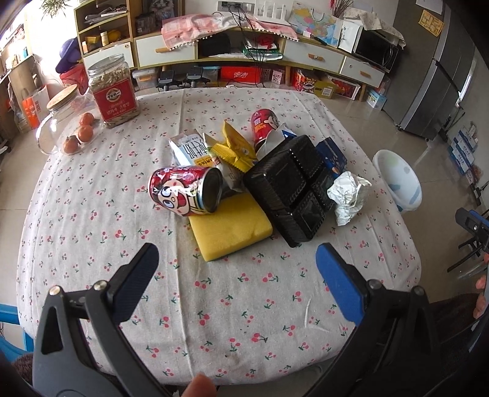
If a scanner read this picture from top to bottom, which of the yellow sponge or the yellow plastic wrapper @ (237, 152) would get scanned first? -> the yellow plastic wrapper
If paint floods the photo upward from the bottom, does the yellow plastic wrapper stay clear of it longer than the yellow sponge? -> yes
